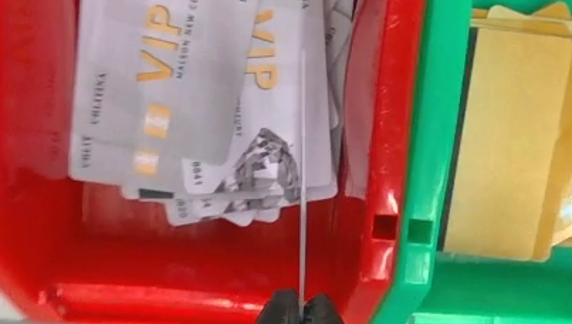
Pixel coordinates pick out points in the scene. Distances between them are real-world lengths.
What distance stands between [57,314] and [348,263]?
98mm

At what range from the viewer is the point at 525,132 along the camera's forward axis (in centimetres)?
22.4

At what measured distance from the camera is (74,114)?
0.22 metres

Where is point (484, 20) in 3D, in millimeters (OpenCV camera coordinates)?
(71, -50, 223)

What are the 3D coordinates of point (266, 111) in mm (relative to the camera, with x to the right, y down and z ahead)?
(-7, -17, 221)

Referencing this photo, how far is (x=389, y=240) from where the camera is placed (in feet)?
0.56

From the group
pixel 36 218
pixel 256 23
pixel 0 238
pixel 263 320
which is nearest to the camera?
pixel 263 320

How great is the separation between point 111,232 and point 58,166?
40mm

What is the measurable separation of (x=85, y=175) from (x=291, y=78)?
3.24 inches

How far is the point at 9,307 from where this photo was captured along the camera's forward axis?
0.657ft

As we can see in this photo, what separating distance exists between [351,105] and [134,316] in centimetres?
10.2

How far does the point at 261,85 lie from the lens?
0.22 m

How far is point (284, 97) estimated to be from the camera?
22.1cm

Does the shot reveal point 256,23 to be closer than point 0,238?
No

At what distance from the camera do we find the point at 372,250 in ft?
0.56

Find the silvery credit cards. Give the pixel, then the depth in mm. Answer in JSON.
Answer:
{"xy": [168, 40], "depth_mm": 219}

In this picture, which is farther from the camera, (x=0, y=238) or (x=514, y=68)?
(x=514, y=68)

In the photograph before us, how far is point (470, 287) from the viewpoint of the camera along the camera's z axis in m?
0.23

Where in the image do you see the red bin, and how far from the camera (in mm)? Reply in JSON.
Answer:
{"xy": [9, 169], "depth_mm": 179}
